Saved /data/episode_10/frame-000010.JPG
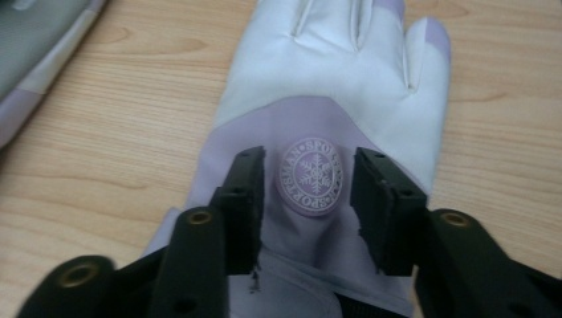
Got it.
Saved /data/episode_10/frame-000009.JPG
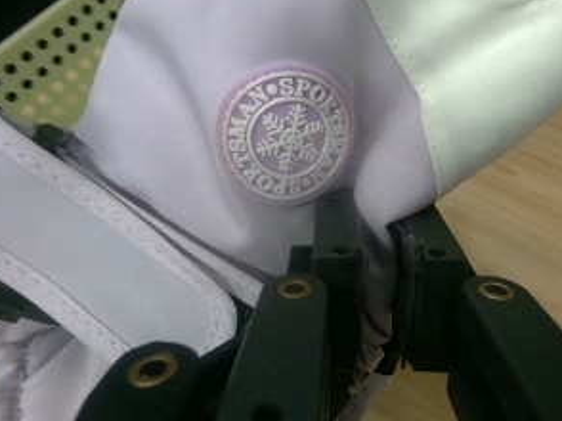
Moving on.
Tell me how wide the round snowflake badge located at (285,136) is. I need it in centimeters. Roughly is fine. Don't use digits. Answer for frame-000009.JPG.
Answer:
three centimetres
